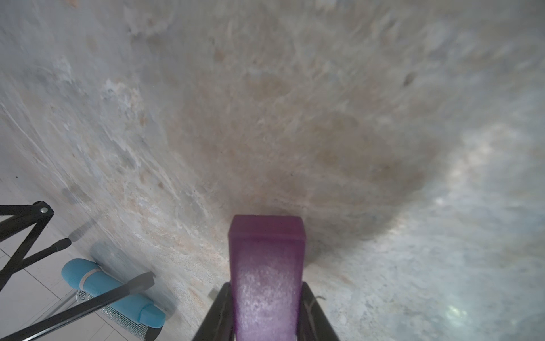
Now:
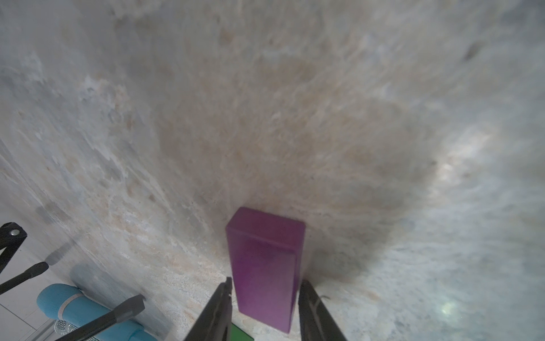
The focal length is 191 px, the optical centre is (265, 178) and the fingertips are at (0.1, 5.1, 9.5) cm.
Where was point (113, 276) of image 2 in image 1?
[127, 254]
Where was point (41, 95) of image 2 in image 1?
[69, 92]
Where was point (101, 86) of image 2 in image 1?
[119, 88]
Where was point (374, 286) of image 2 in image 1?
[347, 271]
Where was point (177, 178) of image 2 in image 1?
[182, 169]
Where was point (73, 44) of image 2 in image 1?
[96, 52]
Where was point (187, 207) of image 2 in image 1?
[190, 194]
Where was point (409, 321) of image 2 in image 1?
[377, 304]
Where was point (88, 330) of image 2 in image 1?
[102, 300]
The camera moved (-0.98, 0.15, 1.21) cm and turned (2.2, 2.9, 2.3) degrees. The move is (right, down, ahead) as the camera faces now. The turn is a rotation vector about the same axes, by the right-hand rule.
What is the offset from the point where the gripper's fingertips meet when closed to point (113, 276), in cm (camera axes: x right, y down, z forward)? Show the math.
In image 1: (127, 254)
Lens distortion: small
Corrected for the turn = (127, 254) rotated by (-2.2, -2.9, -2.3) degrees = (113, 272)
Disparity in y = 272 - 276 = -4 px, too small to triangulate
Depth by eye ~ 23.0 cm
Right of the camera ~ -18.3 cm
Down from the camera ~ 10.9 cm
From the fingertips = (right, down, depth) - fingertips = (-18.3, 10.9, 23.0) - (0.1, 5.1, 9.5) = (-18.4, 5.8, 13.5) cm
Would the fingertips close on that exact spot? no
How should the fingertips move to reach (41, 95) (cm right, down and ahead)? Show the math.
In image 1: (69, 92)
Lens distortion: small, but non-square pixels can throw off triangulation
Depth by eye ~ 10.6 cm
Right of the camera ~ -12.4 cm
Down from the camera ~ -4.4 cm
From the fingertips = (right, down, depth) - fingertips = (-12.4, -4.4, 10.6) - (0.1, 5.1, 9.5) = (-12.5, -9.5, 1.1) cm
Would the fingertips close on that exact spot? no
